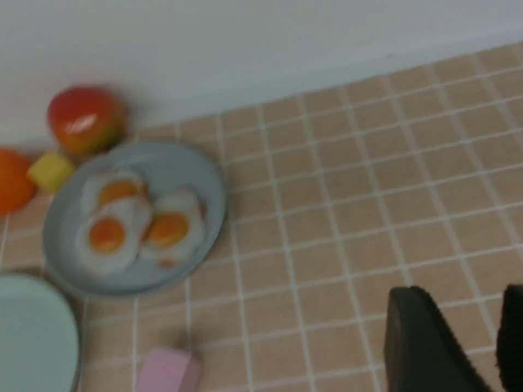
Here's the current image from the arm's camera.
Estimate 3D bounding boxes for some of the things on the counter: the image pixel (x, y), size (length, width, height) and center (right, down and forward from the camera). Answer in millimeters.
1. yellow cube: [52, 170]; [39, 35, 34]; [-222, -20, 540] mm
2. gray plate: [166, 167]; [186, 171, 16]; [-126, 18, 501] mm

